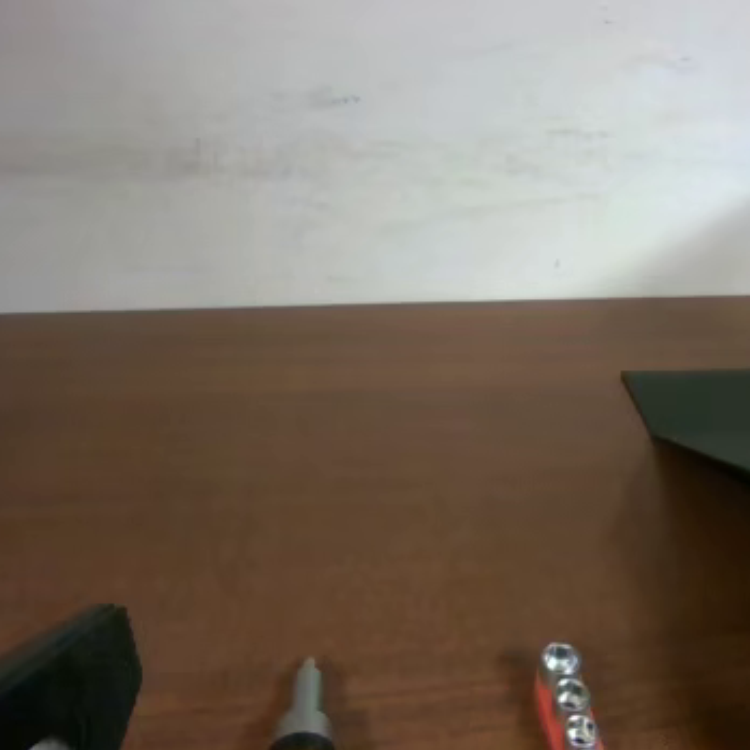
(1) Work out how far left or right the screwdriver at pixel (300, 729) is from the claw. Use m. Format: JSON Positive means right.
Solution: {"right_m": -0.060}
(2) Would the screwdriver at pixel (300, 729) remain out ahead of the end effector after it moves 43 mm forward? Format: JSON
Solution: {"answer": true}
